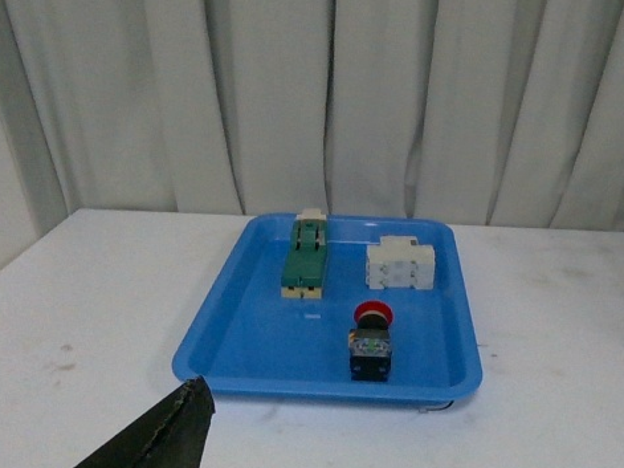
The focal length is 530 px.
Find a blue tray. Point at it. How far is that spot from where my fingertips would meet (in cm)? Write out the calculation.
Where the fingertips would meet: at (415, 384), depth ≈ 10.2 cm
Blue tray: at (256, 344), depth ≈ 51.8 cm
Forward = object depth − fingertip depth = 51.8 − 10.2 = 41.6 cm
Right of the fingertips ≈ -11.9 cm
Down from the fingertips ≈ 4.8 cm
Distance = √(forward² + right² + down²) = √(41.6² + (-11.9)² + 4.8²) = 43.5 cm
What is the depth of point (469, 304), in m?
0.586
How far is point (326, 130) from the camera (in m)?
0.680
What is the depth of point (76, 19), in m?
0.602
